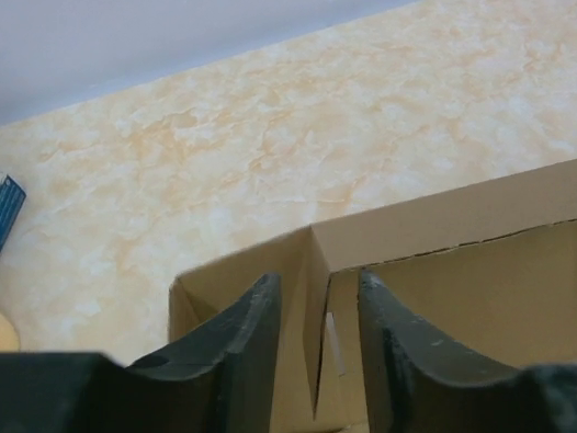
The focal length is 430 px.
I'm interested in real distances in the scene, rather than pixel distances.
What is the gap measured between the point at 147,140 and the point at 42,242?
0.465 ft

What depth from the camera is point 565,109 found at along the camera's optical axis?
0.46 m

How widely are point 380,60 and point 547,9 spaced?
26.0 centimetres

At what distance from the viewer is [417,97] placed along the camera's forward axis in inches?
18.75

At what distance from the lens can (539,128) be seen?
44.2 centimetres

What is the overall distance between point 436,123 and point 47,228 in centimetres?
39.9

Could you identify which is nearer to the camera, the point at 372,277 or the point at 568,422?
the point at 568,422

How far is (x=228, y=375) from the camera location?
0.241 feet

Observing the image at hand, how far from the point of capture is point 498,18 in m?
0.55

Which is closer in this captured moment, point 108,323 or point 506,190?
point 506,190

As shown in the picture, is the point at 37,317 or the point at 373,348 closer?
the point at 373,348

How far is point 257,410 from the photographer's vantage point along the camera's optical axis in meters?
0.10

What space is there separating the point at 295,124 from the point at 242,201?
0.365 ft

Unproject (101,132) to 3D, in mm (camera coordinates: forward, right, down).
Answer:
(471, -199, -90)

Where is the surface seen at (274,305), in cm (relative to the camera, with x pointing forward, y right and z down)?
(13.5, -0.4, 2.8)

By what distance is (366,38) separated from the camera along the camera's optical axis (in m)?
0.54

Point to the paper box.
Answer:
(506, 248)

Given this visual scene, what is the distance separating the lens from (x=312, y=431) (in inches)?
10.87
